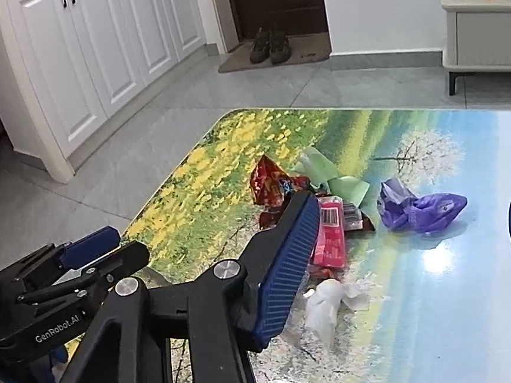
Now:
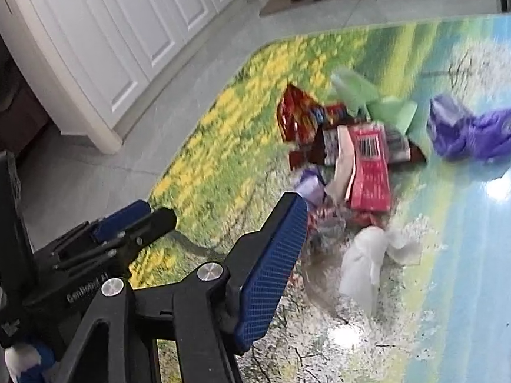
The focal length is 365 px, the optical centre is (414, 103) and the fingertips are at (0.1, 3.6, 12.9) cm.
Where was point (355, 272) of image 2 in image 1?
[318, 313]
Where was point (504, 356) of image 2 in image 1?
[437, 381]
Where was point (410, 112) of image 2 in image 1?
[363, 190]
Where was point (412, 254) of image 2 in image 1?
[362, 302]
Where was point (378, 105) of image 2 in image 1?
[337, 182]
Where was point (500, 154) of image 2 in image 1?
[435, 229]
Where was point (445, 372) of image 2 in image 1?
out of view
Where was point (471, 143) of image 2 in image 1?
[412, 220]
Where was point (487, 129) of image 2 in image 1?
[425, 208]
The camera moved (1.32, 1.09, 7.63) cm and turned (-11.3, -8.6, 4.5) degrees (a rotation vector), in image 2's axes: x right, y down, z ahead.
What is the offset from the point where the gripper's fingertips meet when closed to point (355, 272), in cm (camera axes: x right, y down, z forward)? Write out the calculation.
Match in image 1: (318, 313)
Lens distortion: too large to triangulate
Depth ≈ 22.4 cm
Right of the camera ≈ -3.9 cm
Down from the camera ≈ 11.3 cm
Offset = (right, down, depth) − fingertips = (-3.9, 11.3, 22.4) − (0.1, 3.6, 12.9) = (-4.0, 7.7, 9.5) cm
If I closed now, would that point be between the fingertips? no
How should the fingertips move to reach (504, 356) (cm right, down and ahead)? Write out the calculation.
Match in image 1: (437, 381)
Lens distortion: too large to triangulate
Depth ≈ 18.4 cm
Right of the camera ≈ 5.7 cm
Down from the camera ≈ 15.9 cm
Offset = (right, down, depth) − fingertips = (5.7, 15.9, 18.4) − (0.1, 3.6, 12.9) = (5.6, 12.3, 5.5) cm
If I closed now, would that point be between the fingertips? no
